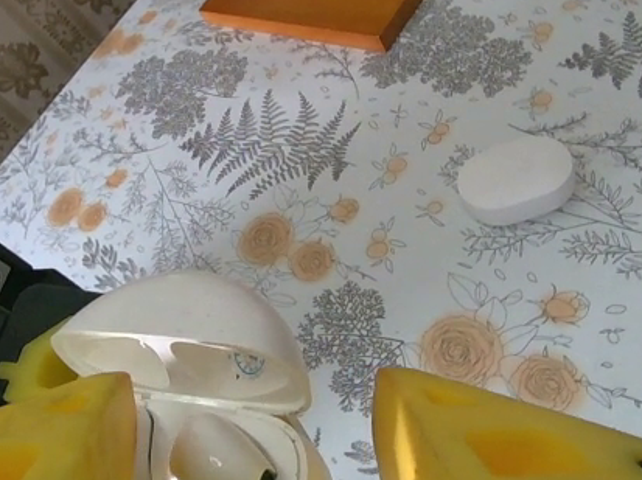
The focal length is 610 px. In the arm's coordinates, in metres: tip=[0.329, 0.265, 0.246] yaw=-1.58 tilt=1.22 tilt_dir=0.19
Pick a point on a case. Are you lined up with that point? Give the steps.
Case: pixel (196, 322)
Where the gripper would land if lowered vertically: (254, 399)
Error right in the picture ≈ -0.004 m
Error up in the picture ≈ 0.009 m
Picture right, in the arm's axes = (cos(yaw), sin(yaw)) = (cos(-1.58), sin(-1.58)) = (-0.009, -1.000)
Picture up, in the arm's axes = (-sin(yaw), cos(yaw)) = (1.000, -0.009)
Move = error right · picture right + error up · picture up = -0.004 · (-0.009, -1.000) + 0.009 · (1.000, -0.009) = (0.009, 0.004) m
Goal = tip + move = (0.329, 0.265) + (0.009, 0.004) = (0.338, 0.269) m
Length of the move = √(0.009² + 0.004²) = 0.010 m
Lined up (within 0.02 m)? 0.010 < 0.02, so yes
